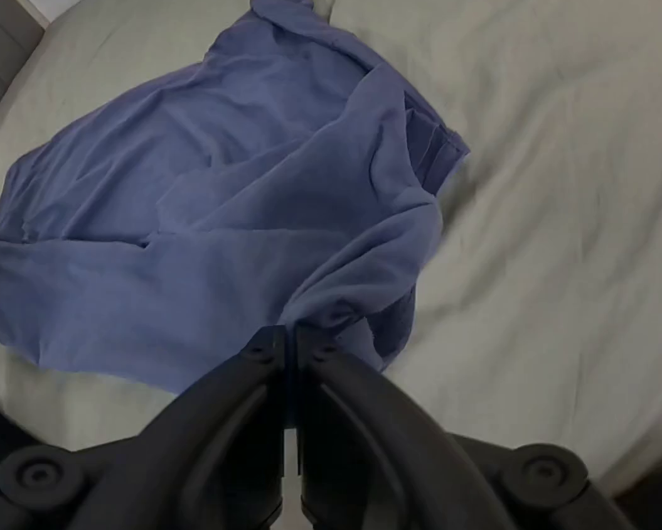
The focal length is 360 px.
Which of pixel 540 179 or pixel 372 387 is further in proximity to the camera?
pixel 540 179

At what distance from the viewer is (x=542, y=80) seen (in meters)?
0.233

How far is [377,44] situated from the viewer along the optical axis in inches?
11.35

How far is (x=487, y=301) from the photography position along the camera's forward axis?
20.8 centimetres

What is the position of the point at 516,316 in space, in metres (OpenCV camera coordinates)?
(0.112, 0.035, 0.200)

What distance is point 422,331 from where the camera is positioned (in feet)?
0.702

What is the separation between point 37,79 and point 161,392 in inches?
33.01

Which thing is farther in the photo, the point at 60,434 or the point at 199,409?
the point at 60,434

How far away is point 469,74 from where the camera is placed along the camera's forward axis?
0.831 feet

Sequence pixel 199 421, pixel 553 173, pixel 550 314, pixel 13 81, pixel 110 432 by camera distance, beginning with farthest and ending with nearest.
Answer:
pixel 13 81 → pixel 110 432 → pixel 553 173 → pixel 550 314 → pixel 199 421

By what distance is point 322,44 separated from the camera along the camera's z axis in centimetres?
27.8

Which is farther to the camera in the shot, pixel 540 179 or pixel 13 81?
pixel 13 81

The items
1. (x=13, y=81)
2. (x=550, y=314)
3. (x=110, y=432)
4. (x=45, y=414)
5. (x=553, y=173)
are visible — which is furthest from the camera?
(x=13, y=81)

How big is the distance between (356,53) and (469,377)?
250 millimetres

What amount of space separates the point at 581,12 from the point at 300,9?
11.78 inches

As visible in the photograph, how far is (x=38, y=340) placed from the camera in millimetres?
271

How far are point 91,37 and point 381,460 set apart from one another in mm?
860

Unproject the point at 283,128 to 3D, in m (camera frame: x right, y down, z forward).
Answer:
(-0.036, -0.105, 0.260)

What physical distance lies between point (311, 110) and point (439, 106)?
0.103 m

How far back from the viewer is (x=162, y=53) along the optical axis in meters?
0.393

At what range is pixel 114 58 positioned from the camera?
1.442 ft

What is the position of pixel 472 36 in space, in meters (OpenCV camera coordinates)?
(0.137, -0.198, 0.263)

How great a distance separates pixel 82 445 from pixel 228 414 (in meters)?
0.289
